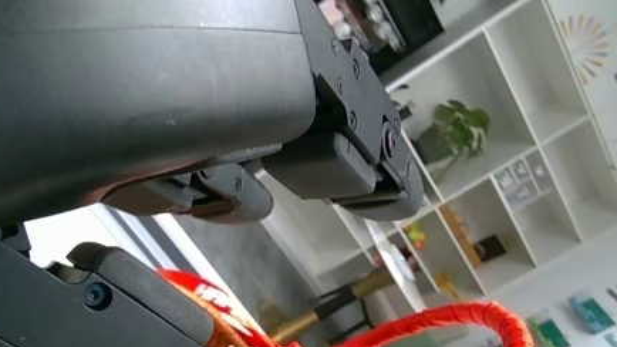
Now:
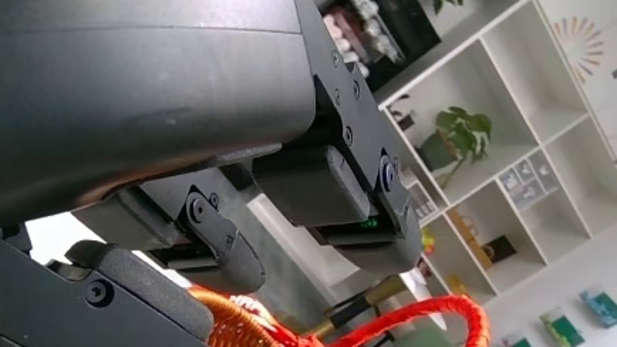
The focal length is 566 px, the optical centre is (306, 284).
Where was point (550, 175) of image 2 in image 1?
[546, 176]
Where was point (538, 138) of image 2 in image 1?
[535, 138]
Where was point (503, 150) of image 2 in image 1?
[500, 147]
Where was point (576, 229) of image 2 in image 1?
[568, 232]
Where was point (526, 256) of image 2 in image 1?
[516, 257]
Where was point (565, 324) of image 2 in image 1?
[551, 328]
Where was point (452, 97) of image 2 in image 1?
[452, 90]
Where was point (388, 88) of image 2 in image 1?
[387, 77]
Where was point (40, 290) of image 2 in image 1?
on the gripper
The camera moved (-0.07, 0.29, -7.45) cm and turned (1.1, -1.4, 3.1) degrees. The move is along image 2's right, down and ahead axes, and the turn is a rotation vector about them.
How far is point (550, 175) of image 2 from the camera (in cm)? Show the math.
In image 1: (546, 176)
Lens distortion: small
Without the rotation = (546, 176) rotated by (-1.1, 1.4, -3.1) degrees = (556, 173)
Shift in x = 556 - 550 = 6 px, too small to triangulate
Depth by eye ~ 359.6 cm
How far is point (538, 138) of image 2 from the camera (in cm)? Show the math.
In image 1: (535, 138)
Lens distortion: small
Without the rotation = (535, 138) rotated by (-1.1, 1.4, -3.1) degrees = (542, 136)
Shift in x = 542 - 538 = 4 px, too small to triangulate
Depth by eye ~ 336.8 cm
